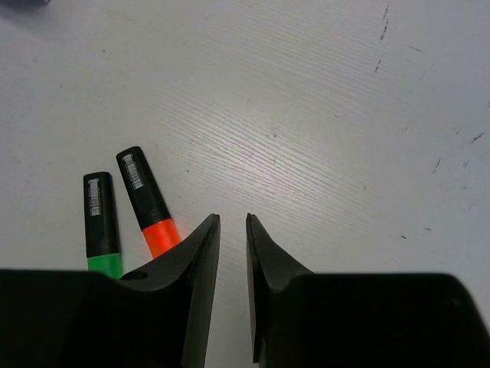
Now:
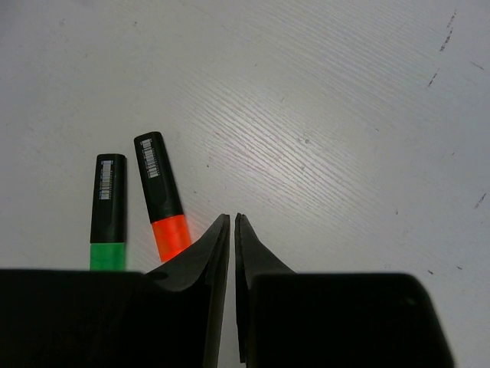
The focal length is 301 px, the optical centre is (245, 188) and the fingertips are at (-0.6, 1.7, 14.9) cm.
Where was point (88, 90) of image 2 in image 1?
[67, 117]
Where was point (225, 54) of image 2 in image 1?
[190, 68]
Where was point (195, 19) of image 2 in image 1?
[159, 41]
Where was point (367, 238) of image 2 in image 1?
[342, 215]
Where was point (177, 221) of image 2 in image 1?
[165, 225]
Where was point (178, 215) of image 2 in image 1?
[166, 219]
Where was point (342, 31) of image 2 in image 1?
[292, 33]
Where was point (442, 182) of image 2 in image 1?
[401, 154]
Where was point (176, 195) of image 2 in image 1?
[162, 201]
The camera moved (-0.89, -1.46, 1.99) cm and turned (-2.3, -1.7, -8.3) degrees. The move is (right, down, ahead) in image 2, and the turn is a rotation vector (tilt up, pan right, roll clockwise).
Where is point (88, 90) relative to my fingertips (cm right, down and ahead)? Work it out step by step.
In image 1: (67, 117)
Lens distortion: small
Without the rotation = (67, 117) rotated by (2.3, 1.7, 8.3) degrees = (90, 81)
Shift in y = 81 - 90 = -9 px, too small to triangulate
Estimated depth: about 26.6 cm
Right of the camera: about -14.0 cm
Down from the camera: about -8.8 cm
Offset = (right, down, depth) - fingertips = (-14.0, -8.8, 26.6) - (-0.6, 1.7, 14.9) = (-13.4, -10.5, 11.7) cm
Between the fingers? no
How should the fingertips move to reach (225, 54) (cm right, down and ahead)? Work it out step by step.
In image 1: (190, 68)
Lens distortion: small
Without the rotation = (190, 68) rotated by (2.3, 1.7, 8.3) degrees = (217, 48)
Shift in x = 217 - 225 = -8 px, too small to triangulate
Estimated depth: about 26.0 cm
Right of the camera = (x - centre x) * depth / focal length = (225 - 245) * 26.0 / 301 = -1.7 cm
Down from the camera = (y - centre y) * depth / focal length = (54 - 188) * 26.0 / 301 = -11.6 cm
Offset = (right, down, depth) - fingertips = (-1.7, -11.6, 26.0) - (-0.6, 1.7, 14.9) = (-1.1, -13.3, 11.1) cm
Between the fingers? no
